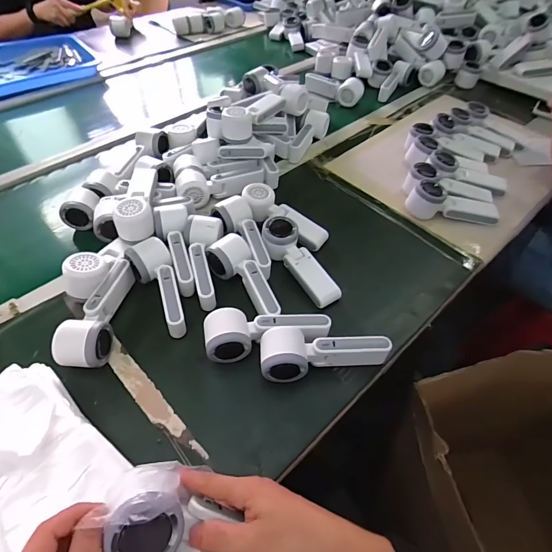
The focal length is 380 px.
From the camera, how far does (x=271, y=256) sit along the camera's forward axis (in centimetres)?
60.3

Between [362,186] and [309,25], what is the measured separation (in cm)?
80.4

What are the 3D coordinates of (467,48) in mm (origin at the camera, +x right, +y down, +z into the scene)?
(513, -609, 1003)

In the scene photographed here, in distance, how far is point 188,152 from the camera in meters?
0.751

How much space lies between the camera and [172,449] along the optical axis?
1.419 ft

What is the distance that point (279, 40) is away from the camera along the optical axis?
4.264 feet

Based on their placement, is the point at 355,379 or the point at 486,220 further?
the point at 486,220

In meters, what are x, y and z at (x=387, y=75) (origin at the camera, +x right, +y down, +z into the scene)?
(0.299, -0.540, 1.010)

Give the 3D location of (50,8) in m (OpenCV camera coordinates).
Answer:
(-0.744, -0.880, 1.236)

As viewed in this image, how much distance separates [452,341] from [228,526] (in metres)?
1.031

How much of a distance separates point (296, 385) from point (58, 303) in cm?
36.6

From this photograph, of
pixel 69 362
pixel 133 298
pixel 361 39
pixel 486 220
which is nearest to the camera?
pixel 69 362

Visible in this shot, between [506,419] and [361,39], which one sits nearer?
[506,419]

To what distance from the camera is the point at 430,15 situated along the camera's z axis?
109.0 centimetres

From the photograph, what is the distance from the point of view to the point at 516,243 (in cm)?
85.2

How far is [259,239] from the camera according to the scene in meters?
0.597

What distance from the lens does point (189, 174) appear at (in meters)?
0.696

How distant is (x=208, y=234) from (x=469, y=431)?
96.5 cm

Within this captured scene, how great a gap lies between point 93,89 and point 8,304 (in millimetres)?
851

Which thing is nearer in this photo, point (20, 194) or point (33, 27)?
point (20, 194)

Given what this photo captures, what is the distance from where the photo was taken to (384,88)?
971 millimetres

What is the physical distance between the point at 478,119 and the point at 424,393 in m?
0.827

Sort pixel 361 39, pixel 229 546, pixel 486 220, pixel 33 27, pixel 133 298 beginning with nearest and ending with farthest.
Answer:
pixel 229 546 < pixel 133 298 < pixel 486 220 < pixel 361 39 < pixel 33 27
